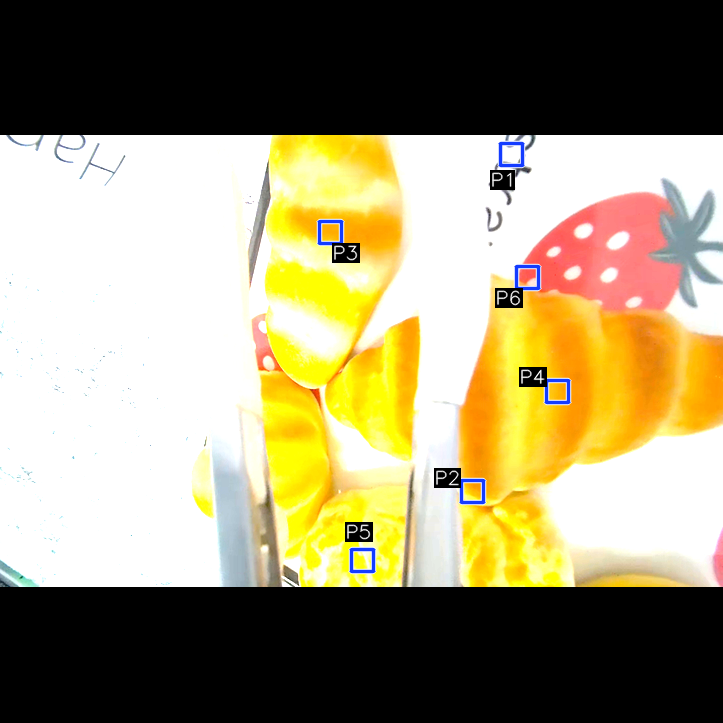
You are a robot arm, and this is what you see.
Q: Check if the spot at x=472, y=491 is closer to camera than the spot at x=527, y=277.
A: yes
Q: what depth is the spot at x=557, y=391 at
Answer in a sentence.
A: The camera is 10.8 centimetres from the spot at x=557, y=391.
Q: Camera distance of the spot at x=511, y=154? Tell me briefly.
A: Maybe 14.6 centimetres.
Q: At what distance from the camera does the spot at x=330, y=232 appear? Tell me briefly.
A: Estimated at 13.5 centimetres.
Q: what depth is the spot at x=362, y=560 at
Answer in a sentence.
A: It's roughly 14.5 centimetres from the lens.
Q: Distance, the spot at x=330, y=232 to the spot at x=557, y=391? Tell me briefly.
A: Straight line: 9.5 centimetres.
